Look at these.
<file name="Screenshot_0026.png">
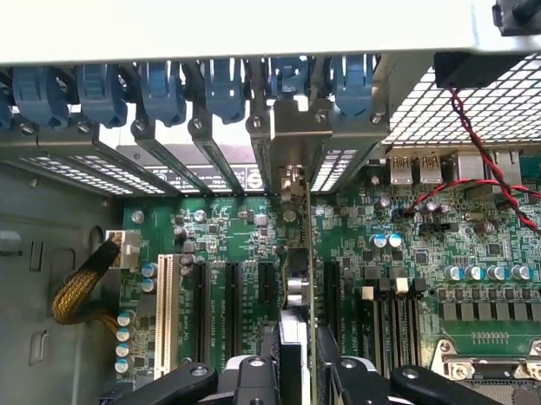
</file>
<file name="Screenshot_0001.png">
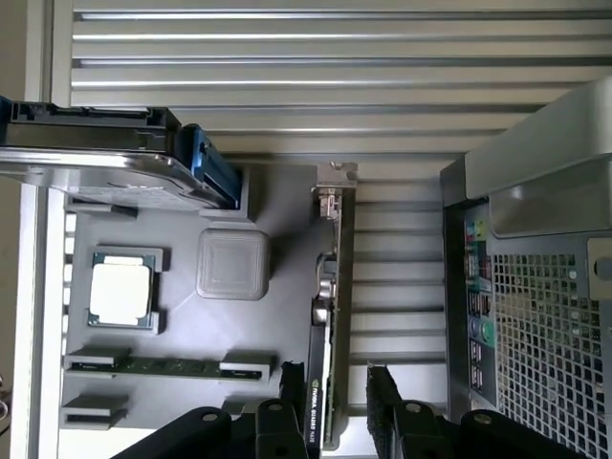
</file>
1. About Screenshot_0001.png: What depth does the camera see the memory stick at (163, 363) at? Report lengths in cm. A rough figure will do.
Approximately 28 centimeters
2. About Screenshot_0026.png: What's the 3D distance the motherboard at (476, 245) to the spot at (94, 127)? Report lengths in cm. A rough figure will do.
Approximately 22 centimeters
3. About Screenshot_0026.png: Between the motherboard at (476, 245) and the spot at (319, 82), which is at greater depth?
The motherboard at (476, 245)
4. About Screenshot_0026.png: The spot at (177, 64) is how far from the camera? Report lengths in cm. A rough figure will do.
Approximately 11 centimeters
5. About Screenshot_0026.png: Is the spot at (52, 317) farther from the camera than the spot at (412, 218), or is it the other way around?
The spot at (412, 218)
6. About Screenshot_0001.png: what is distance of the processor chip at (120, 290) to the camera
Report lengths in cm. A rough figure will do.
Approximately 28 centimeters
